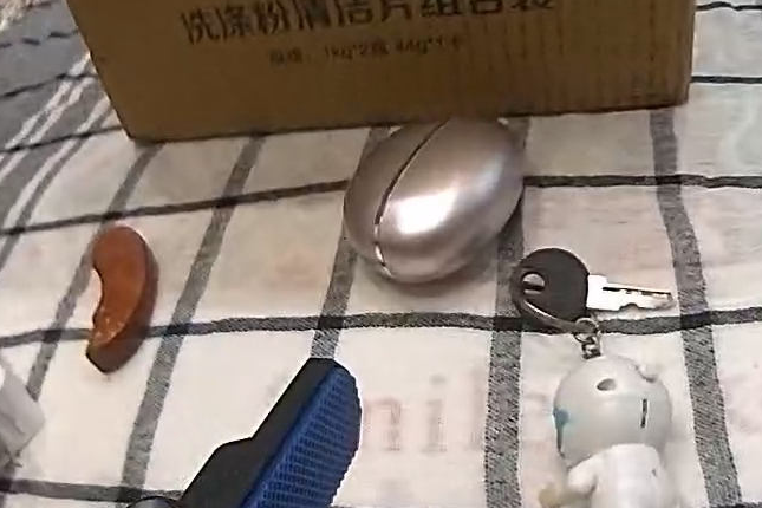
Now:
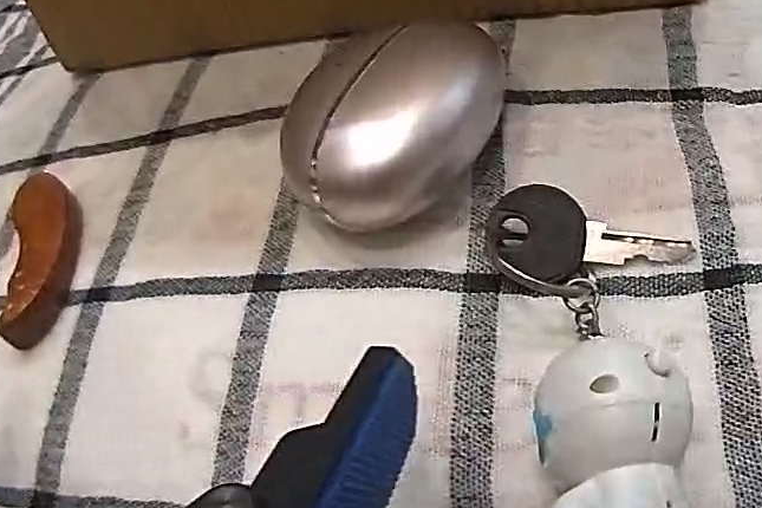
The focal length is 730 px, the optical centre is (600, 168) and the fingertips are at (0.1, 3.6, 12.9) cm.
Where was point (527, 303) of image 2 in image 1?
[544, 338]
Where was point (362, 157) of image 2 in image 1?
[414, 224]
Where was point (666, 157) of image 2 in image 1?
[652, 230]
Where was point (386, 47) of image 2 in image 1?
[432, 137]
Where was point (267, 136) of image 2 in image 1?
[323, 206]
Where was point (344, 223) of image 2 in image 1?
[399, 276]
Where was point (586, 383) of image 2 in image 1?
[593, 384]
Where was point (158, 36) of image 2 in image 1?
[222, 116]
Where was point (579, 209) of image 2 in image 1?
[583, 268]
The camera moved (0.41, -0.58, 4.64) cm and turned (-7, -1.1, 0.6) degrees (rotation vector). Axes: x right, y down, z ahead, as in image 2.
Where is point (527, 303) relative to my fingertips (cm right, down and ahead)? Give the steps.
In image 1: (544, 338)
Lens distortion: too large to triangulate
Depth by eye ≈ 15.1 cm
Right of the camera = (x − centre x) × depth / focal length = (527 − 600) × 15.1 / 730 = -1.5 cm
Down from the camera = (y − centre y) × depth / focal length = (303 − 168) × 15.1 / 730 = 2.8 cm
From the fingertips = (right, down, depth) − fingertips = (-1.5, 2.8, 15.1) − (0.1, 3.6, 12.9) = (-1.6, -0.8, 2.2) cm
Between the fingers? no
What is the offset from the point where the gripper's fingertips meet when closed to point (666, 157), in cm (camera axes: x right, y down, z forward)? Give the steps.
In image 1: (652, 230)
Lens distortion: too large to triangulate
Depth by eye ≈ 17.6 cm
Right of the camera = (x − centre x) × depth / focal length = (666 − 600) × 17.6 / 730 = 1.6 cm
Down from the camera = (y − centre y) × depth / focal length = (157 − 168) × 17.6 / 730 = -0.3 cm
From the fingertips = (right, down, depth) − fingertips = (1.6, -0.3, 17.6) − (0.1, 3.6, 12.9) = (1.5, -3.9, 4.7) cm
Between the fingers? no
